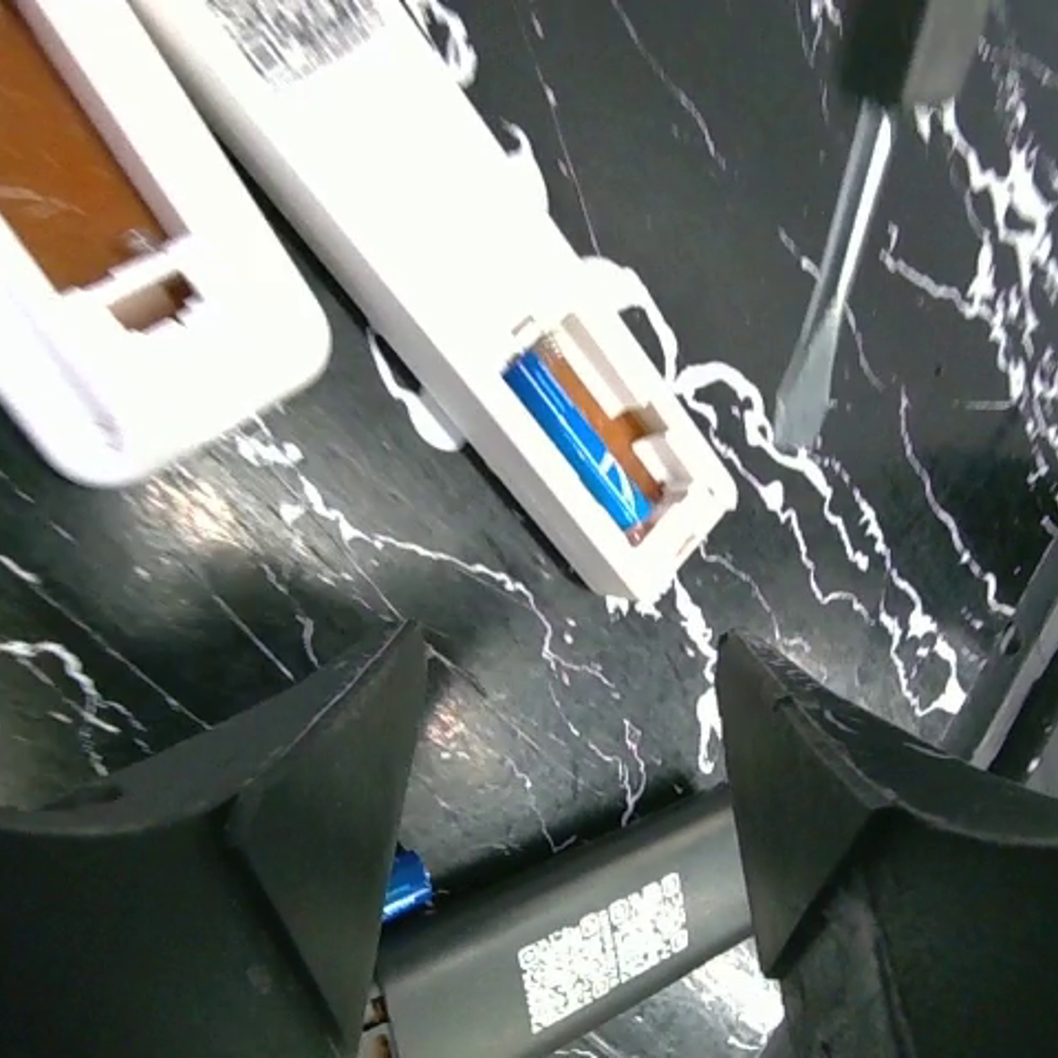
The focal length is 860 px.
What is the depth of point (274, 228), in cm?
15.6
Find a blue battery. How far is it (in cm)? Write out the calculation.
Pixel: (532, 380)
Edge pixels: (517, 360), (637, 523)
Span in the image = sqrt((637 - 517)^2 + (523 - 360)^2) = 202 px
Real span ≈ 4.1 cm
Distance = focal length * real span / span in the image = 860 * 4.1 / 202 = 17.5 cm
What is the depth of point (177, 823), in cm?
6.2
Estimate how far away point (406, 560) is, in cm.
17.1
